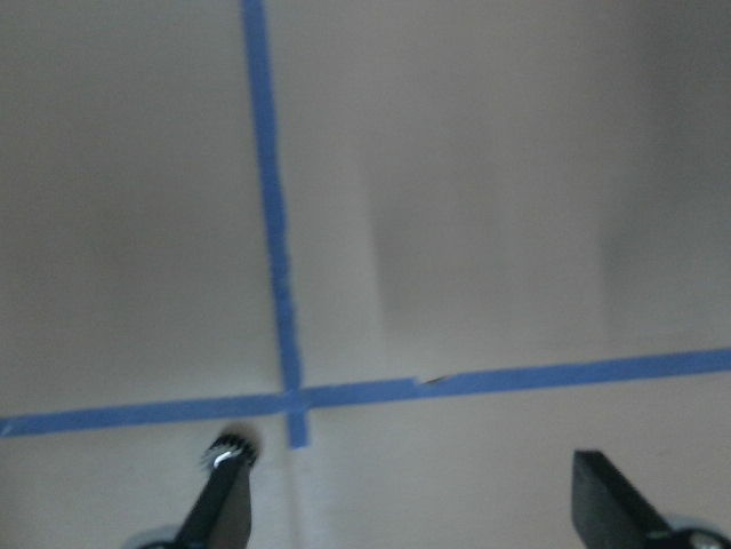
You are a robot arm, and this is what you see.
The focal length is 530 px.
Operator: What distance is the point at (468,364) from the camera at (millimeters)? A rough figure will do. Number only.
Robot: 230
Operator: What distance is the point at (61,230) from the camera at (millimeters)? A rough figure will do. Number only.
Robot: 237
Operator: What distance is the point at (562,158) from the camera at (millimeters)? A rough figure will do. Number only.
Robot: 216
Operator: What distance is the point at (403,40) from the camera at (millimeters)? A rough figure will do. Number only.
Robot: 215
